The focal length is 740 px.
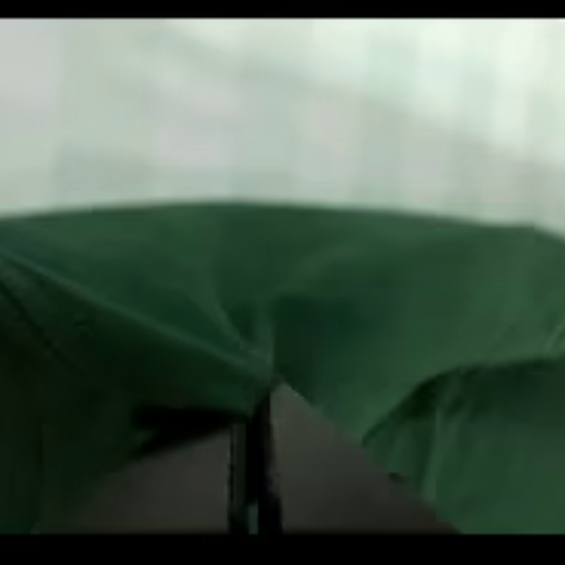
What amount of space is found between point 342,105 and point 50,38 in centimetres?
14.5

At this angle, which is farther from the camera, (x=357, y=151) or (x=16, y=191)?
(x=357, y=151)

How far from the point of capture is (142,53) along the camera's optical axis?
0.265m

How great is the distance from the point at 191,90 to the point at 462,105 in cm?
17.7

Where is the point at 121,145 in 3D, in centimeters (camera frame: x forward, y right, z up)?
(26.5, -5.8, 4.9)

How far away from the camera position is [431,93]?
38.2cm

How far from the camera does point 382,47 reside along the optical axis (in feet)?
1.161

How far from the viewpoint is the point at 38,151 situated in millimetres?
244

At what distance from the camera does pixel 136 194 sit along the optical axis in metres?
0.273

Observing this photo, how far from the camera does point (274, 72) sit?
0.312 m

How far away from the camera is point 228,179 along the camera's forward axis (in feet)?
0.995

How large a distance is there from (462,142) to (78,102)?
22.9cm

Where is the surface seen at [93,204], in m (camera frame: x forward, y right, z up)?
(0.263, -0.068, 0.028)

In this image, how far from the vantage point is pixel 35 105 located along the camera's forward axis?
9.47 inches

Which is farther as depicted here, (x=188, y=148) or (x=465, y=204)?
(x=465, y=204)

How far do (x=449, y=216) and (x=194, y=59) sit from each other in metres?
0.180

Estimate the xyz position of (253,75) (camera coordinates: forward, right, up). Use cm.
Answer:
(30.5, -1.2, 8.6)

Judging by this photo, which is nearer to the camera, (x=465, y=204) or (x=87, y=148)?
(x=87, y=148)

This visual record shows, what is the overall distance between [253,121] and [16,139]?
104 millimetres

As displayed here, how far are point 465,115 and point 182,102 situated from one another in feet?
0.607

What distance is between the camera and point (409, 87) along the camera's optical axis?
1.214 ft
